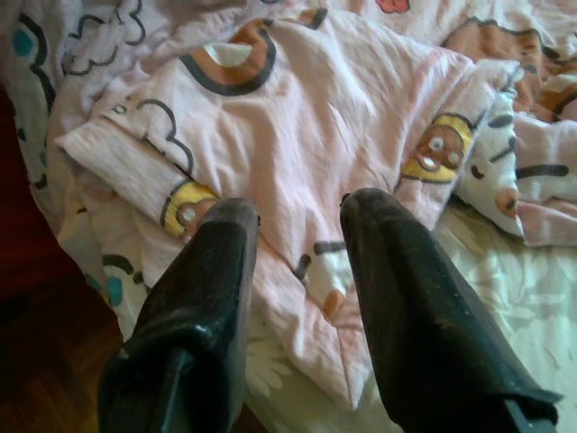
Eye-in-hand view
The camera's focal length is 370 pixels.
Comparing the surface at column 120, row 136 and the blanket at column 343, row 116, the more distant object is the blanket at column 343, row 116.
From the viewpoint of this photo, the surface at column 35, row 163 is 0.465 meters away.
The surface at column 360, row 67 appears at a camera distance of 0.360 meters.
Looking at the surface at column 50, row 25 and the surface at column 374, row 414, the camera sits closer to the surface at column 374, row 414.
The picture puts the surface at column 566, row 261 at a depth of 0.352 meters.
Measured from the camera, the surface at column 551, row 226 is 0.344 meters away.
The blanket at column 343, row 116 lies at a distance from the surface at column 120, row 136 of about 0.198 meters.
